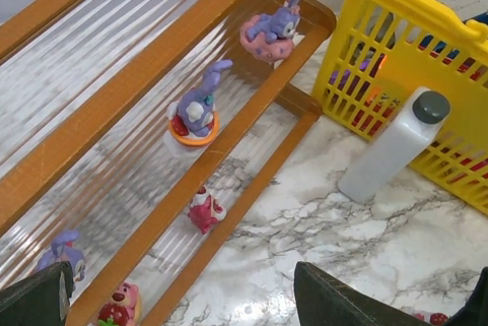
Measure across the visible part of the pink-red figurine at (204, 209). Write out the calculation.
Real size ~ 4.2 cm
Edges: (191, 222), (215, 200)
Size in the image = sqrt((215 - 191)**2 + (222 - 200)**2) = 33 px
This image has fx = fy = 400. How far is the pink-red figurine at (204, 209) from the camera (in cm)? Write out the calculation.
Depth = focal length * real size / size in the image = 400 * 4.2 / 33 = 50.9 cm
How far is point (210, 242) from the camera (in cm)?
50.6
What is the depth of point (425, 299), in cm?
53.1
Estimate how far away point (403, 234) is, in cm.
56.3
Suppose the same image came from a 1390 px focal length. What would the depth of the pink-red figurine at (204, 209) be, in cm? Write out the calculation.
Depth = focal length * real size / size in the image = 1390 * 4.2 / 33 = 176.9 cm
